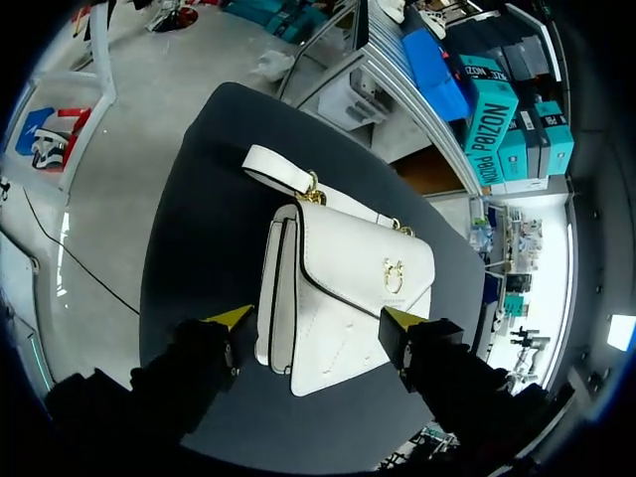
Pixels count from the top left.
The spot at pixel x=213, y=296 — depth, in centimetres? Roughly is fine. 14 centimetres
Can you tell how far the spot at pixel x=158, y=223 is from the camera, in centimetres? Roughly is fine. 12 centimetres
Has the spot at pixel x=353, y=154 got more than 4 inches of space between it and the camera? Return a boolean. true
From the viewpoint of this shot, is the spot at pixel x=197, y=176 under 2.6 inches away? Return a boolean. false
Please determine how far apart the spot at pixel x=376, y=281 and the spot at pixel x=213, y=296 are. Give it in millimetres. 128 millimetres
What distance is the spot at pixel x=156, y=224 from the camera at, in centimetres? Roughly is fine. 12 centimetres
